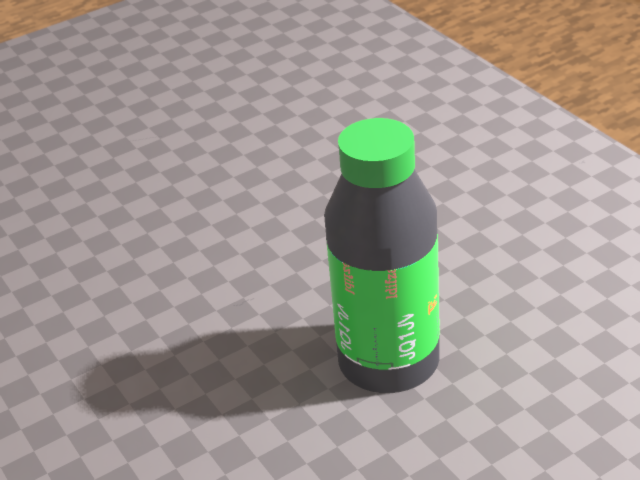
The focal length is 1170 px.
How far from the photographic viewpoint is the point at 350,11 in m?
0.795

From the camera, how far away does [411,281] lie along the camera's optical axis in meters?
0.479

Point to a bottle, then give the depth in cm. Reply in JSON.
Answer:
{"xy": [383, 260], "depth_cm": 46.9}

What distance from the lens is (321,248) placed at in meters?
0.599

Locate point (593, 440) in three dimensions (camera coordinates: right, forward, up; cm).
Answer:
(11.4, 48.7, -8.4)

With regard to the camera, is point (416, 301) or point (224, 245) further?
point (224, 245)

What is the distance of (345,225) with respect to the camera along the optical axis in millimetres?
468

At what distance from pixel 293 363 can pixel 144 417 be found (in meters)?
0.072

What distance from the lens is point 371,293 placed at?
1.577ft

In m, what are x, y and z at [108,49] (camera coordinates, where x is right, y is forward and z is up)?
(-0.142, 0.781, 0.128)

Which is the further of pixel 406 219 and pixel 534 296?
pixel 534 296

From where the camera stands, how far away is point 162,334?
1.832 feet

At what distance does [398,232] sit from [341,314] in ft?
0.182

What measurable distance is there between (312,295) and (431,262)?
103 millimetres

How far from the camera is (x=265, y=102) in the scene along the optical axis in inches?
28.08

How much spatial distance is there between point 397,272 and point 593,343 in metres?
0.115

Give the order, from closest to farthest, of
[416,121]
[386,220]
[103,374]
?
[386,220], [103,374], [416,121]

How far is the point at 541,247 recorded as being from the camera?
586mm
